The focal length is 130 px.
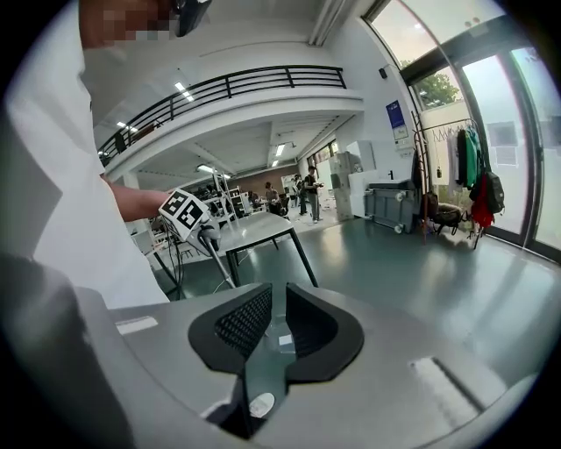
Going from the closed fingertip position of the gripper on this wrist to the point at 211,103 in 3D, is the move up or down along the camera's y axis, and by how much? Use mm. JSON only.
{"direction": "up", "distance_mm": 2225}

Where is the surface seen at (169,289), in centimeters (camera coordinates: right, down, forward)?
(-171.8, 107.7, 156.0)

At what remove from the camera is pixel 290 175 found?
4541mm

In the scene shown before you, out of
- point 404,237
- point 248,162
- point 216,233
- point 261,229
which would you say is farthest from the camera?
point 248,162

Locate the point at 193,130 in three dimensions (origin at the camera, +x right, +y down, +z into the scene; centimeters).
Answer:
(-150.4, -154.6, 178.3)

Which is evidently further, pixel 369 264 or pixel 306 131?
pixel 306 131

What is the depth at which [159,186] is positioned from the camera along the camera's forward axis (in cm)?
377.0

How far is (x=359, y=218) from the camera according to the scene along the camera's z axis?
268.4cm

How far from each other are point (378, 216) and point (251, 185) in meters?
3.871

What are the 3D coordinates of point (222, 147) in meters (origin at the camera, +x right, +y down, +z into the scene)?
(-1.567, -1.937, 3.137)

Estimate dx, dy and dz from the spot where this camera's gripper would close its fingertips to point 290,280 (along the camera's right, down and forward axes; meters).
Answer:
(0.116, 0.624, 1.318)

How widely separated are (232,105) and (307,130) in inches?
92.36

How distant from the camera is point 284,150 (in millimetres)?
4021

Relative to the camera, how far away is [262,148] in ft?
13.241

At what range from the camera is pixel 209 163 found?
3.756 m

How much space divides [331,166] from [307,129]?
1290 millimetres

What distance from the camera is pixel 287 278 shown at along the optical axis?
1.462 m

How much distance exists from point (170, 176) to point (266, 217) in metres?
4.128

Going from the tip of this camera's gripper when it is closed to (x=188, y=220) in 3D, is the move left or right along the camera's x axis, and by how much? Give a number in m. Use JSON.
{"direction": "left", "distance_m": 0.193}

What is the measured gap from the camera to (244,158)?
4.287m

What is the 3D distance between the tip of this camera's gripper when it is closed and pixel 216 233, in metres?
0.289

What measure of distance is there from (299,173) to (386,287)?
4.311 m

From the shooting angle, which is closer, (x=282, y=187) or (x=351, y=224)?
(x=351, y=224)

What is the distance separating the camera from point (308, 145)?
426.5 centimetres

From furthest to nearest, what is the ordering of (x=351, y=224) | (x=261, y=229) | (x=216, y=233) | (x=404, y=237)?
(x=351, y=224) > (x=404, y=237) > (x=261, y=229) > (x=216, y=233)

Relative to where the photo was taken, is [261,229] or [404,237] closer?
[261,229]

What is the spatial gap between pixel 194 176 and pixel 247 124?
3622 mm
